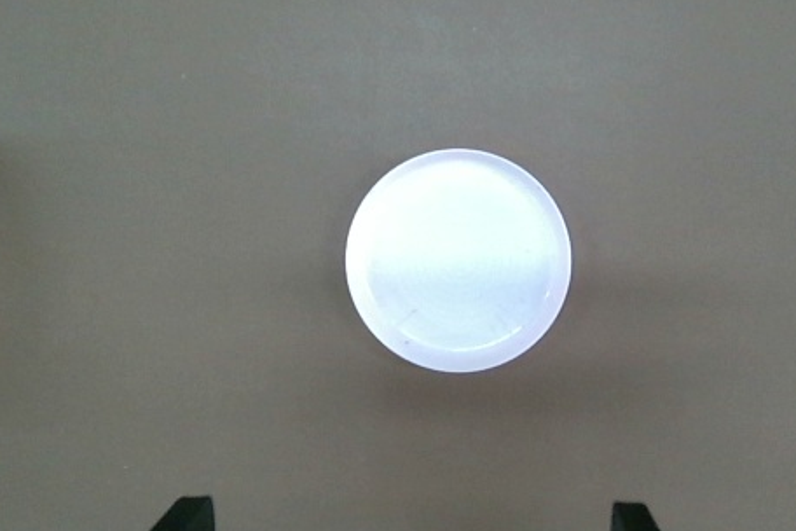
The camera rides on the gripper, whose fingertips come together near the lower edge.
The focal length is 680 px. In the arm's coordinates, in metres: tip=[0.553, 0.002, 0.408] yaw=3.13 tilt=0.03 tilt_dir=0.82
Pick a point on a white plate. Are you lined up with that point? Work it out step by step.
White plate: pixel (456, 241)
Where the gripper would land: (457, 275)
Error right in the image ≈ 0.000 m
Error up in the image ≈ 0.028 m
Image right, in the arm's axes = (cos(yaw), sin(yaw)) = (cos(3.13), sin(3.13)) = (-1.000, 0.012)
Image up, in the arm's axes = (-sin(yaw), cos(yaw)) = (-0.012, -1.000)
Move = error right · image right + error up · image up = 0.000 · (-1.000, 0.012) + 0.028 · (-0.012, -1.000) = (0.000, -0.028) m
Goal = tip + move = (0.553, 0.002) + (0.000, -0.028) = (0.553, -0.026) m
Distance to move = √(0.000² + (-0.028)²) = 0.028 m
Lined up (within 0.02 m)? 0.028 ≥ 0.02, so no
